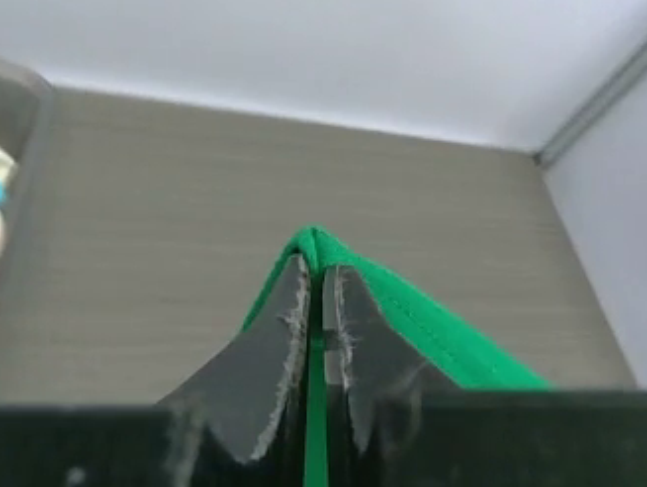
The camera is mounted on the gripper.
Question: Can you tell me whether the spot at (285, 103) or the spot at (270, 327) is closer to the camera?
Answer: The spot at (270, 327).

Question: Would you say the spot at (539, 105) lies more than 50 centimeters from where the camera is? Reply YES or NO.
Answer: YES.

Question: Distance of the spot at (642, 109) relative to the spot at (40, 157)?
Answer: 81.0 centimeters.

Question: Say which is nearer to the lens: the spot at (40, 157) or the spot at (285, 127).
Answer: The spot at (40, 157).

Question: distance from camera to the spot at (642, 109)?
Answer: 109.0 centimeters.

